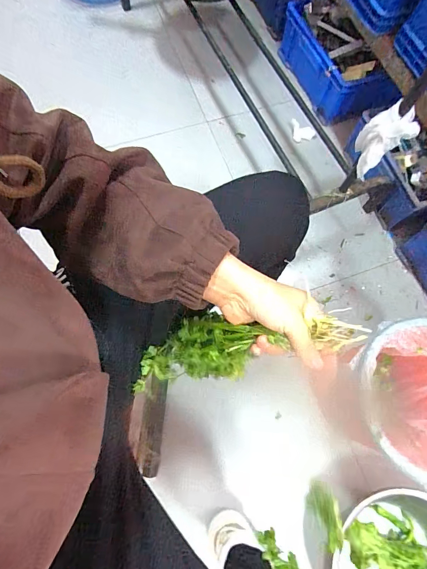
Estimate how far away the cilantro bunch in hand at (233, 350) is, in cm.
35.4
